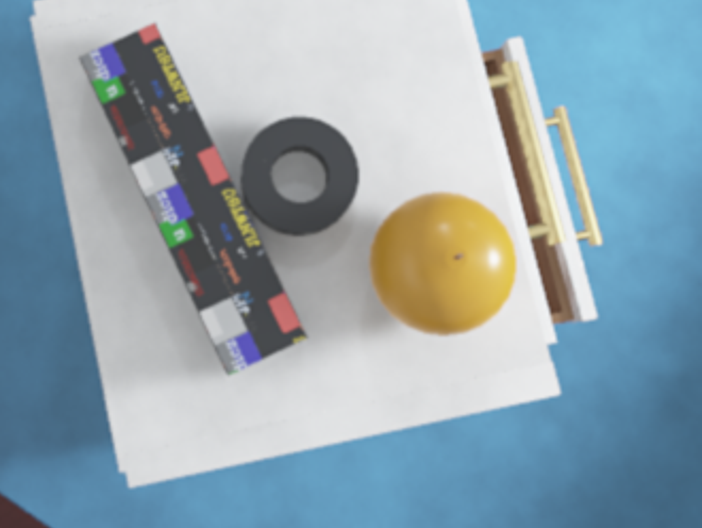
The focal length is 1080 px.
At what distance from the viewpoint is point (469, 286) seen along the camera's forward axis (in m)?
0.56

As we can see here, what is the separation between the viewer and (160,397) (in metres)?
0.60

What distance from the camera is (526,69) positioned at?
0.90 m

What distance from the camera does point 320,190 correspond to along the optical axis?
62.5 cm

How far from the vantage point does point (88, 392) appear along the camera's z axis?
0.94 m

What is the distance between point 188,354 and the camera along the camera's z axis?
60.8cm

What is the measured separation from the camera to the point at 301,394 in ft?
2.01

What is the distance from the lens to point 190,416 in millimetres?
605
